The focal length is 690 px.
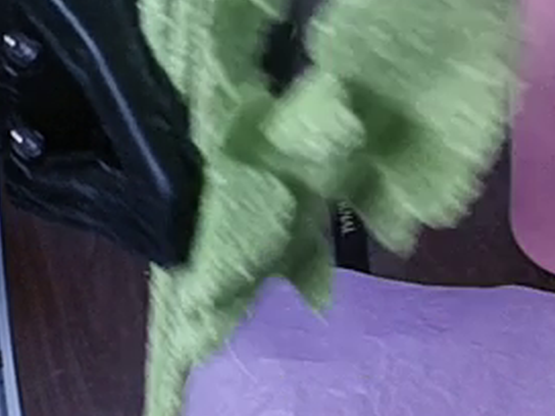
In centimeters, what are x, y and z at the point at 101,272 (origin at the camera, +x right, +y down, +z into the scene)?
(-15.4, 5.7, 59.2)

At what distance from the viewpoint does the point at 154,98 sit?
96 millimetres

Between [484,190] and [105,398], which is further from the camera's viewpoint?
[484,190]

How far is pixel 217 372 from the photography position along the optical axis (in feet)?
1.523

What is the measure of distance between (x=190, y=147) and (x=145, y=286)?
1.616ft

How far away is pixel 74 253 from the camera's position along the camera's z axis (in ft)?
2.026

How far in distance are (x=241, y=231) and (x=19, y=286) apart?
1.886 feet

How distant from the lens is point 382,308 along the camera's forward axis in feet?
1.573

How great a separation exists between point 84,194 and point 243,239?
4.6cm

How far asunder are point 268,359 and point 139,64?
1.248 feet

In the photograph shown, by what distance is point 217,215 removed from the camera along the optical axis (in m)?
0.088

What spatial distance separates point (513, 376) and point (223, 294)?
0.374 meters

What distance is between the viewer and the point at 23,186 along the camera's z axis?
0.452 ft

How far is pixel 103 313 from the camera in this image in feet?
1.829

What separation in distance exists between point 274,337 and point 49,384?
18.9cm

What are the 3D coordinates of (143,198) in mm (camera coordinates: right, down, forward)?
(-19, -1, 95)

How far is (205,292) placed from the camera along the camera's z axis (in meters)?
0.095

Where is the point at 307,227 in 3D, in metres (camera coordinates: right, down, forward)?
(0.004, 0.002, 0.086)

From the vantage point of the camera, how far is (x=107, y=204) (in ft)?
0.376
